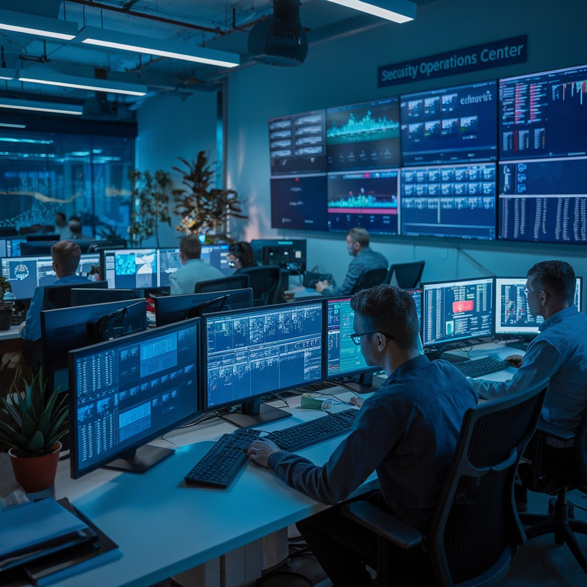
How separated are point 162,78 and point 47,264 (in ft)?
14.4

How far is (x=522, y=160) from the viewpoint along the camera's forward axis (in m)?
4.55

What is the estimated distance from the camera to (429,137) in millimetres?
5215

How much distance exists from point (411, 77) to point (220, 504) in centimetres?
467

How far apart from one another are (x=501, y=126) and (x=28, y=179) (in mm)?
8425

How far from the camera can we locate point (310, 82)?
669cm

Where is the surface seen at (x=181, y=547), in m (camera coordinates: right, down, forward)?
(-0.27, 0.61, 1.48)

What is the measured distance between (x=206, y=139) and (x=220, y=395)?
7267 millimetres

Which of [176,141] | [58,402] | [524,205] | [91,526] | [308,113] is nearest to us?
[91,526]

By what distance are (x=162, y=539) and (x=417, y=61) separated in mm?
4887

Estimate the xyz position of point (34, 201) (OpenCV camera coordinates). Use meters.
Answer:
(-4.45, -1.58, 10.52)

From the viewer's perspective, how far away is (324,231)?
262 inches

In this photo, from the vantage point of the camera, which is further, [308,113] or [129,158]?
[129,158]

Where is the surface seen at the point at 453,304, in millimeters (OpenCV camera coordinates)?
(854, 57, 3275)

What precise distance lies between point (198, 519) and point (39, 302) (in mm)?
2369

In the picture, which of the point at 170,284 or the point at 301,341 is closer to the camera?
the point at 301,341

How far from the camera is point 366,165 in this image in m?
5.91

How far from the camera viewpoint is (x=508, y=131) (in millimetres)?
4613

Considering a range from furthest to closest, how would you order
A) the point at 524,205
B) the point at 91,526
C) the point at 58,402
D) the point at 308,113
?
the point at 308,113
the point at 524,205
the point at 58,402
the point at 91,526

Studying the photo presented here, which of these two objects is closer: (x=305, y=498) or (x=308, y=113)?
(x=305, y=498)

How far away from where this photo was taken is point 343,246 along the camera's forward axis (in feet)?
21.2

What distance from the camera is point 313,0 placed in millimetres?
5715

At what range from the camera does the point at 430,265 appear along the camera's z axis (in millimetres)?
5492
